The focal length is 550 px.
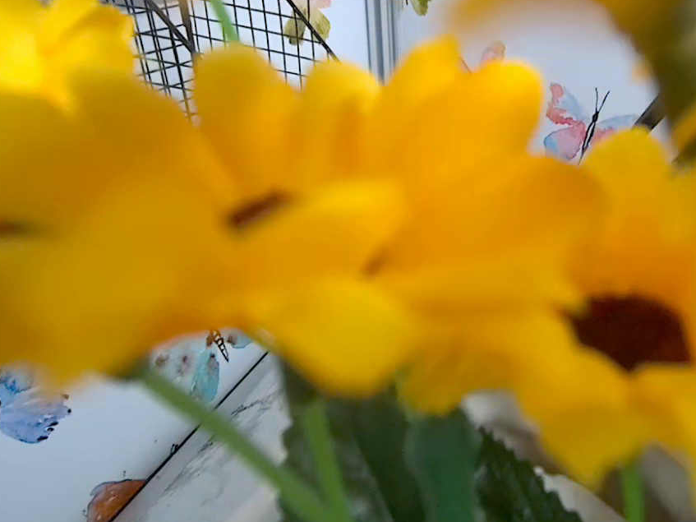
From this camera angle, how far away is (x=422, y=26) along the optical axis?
76.5 cm

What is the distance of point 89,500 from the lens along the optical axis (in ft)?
1.708

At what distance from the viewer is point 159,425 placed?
57.2cm

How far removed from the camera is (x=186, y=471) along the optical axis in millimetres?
563

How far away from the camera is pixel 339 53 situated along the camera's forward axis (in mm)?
720

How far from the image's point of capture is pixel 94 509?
52.6cm

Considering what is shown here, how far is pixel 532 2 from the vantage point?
0.055 metres
